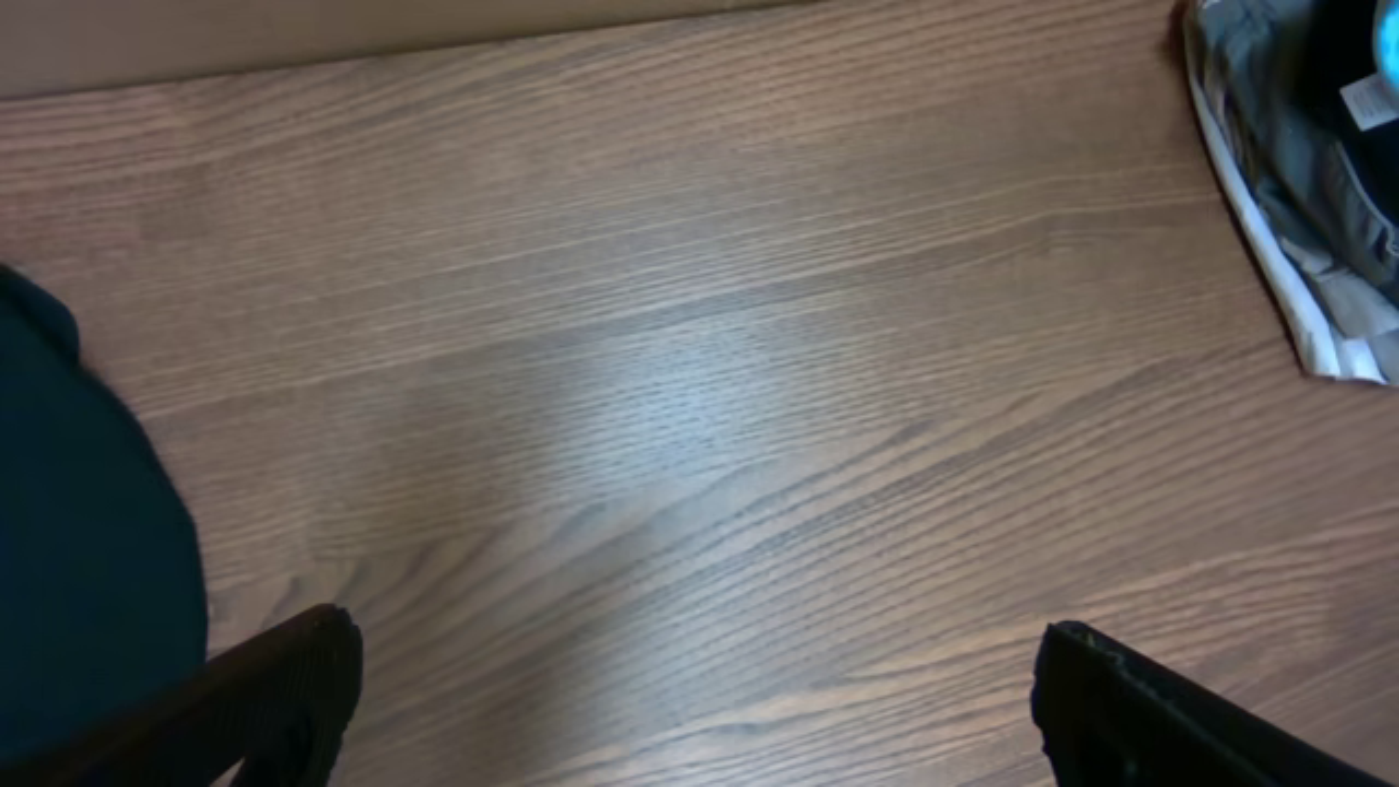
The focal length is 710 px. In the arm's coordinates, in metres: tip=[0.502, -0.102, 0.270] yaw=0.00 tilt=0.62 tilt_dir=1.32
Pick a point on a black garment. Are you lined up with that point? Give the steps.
Black garment: at (103, 619)
Going straight down, the gripper lands at: (603, 537)
Gap right in the picture ≈ -0.221 m
Gap up in the picture ≈ -0.037 m
Picture right, in the arm's axes = (cos(yaw), sin(yaw)) = (cos(0.00), sin(0.00)) = (1.000, 0.000)
Picture up, in the arm's axes = (-sin(yaw), cos(yaw)) = (0.000, 1.000)
Move = gap right × picture right + gap up × picture up = -0.221 × (1.000, 0.000) + (-0.037) × (0.000, 1.000) = (-0.221, -0.037) m
New position = tip + move = (0.502, -0.102) + (-0.221, -0.037) = (0.281, -0.139) m
Distance to move = √((-0.221)² + (-0.037)²) = 0.224 m
Lined up (within 0.02 m)? 0.224 ≥ 0.02, so no
